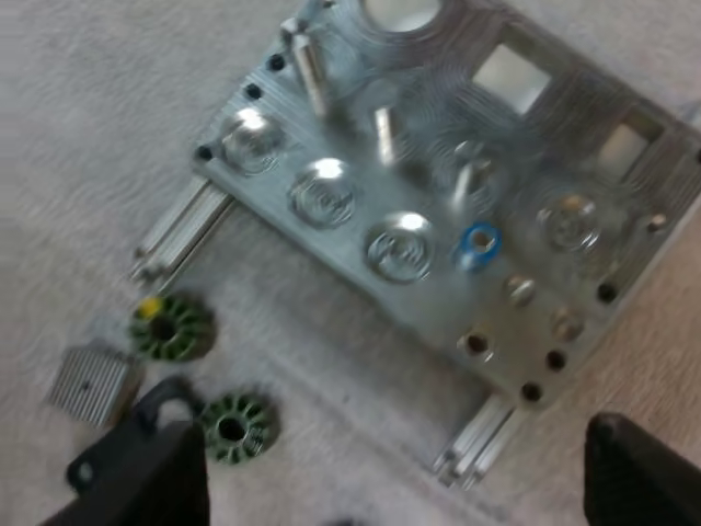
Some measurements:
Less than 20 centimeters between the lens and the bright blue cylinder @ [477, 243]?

No

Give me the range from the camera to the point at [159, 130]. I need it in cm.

Approx. 43.9 centimeters

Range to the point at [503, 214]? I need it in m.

Approx. 0.363 meters

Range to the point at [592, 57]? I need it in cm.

Approx. 42.8 centimeters

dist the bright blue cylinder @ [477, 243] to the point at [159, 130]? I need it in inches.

Approx. 9.1 inches

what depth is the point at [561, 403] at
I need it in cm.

Approx. 40.2 centimeters

